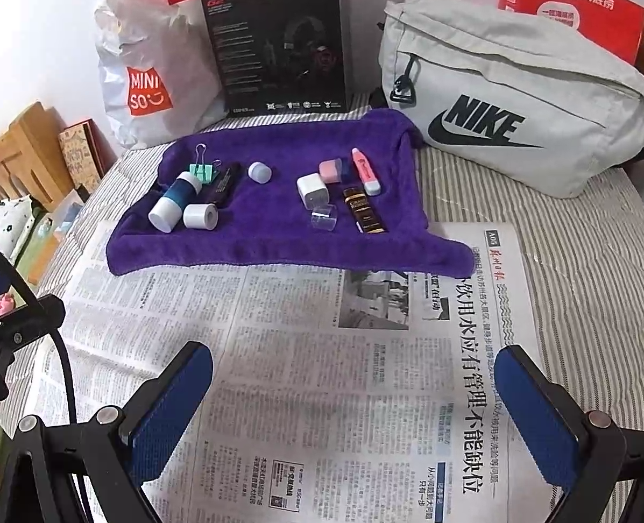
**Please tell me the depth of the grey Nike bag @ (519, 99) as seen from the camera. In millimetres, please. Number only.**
288

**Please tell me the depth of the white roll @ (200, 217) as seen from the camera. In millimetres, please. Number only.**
347

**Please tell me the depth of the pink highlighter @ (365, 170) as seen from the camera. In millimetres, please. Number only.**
375

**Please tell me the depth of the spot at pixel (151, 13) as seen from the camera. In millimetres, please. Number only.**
329

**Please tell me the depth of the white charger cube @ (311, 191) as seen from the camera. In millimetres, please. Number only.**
345

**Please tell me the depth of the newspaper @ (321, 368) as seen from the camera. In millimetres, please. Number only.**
257

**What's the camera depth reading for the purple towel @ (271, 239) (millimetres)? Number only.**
304

